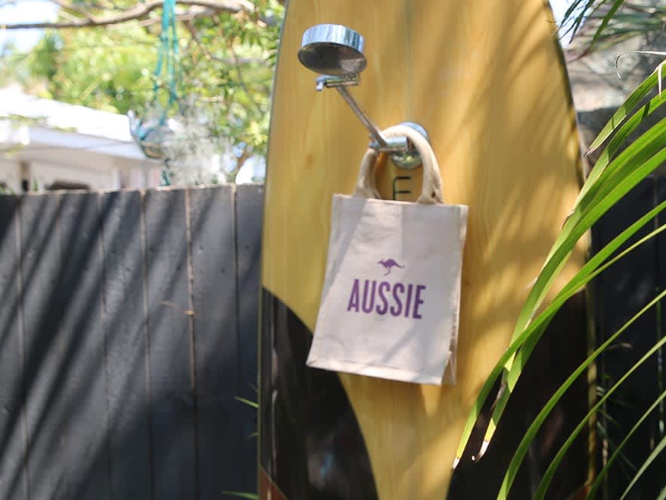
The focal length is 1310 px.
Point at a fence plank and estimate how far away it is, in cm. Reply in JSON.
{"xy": [249, 321], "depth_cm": 302.2}
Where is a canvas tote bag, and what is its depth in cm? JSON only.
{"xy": [391, 281], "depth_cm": 211.7}
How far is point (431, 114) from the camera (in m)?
2.142
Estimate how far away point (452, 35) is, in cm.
214.5
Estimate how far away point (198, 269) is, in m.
3.053
